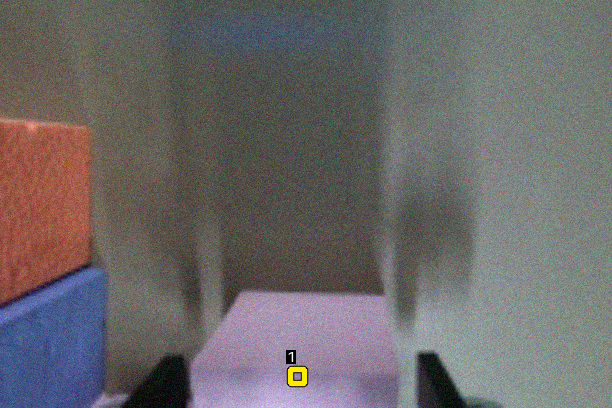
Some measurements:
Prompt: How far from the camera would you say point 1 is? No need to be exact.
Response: Close to 115 mm.

